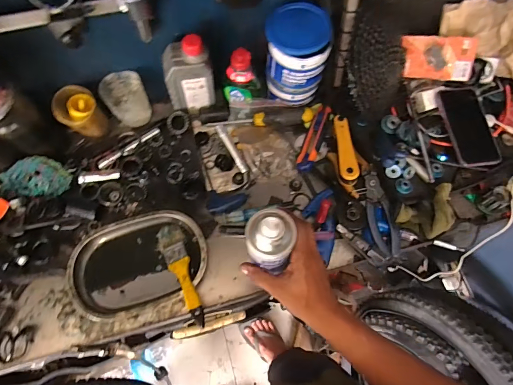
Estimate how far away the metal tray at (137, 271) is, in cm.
57.7
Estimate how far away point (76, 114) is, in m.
0.59
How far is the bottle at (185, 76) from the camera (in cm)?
60.5
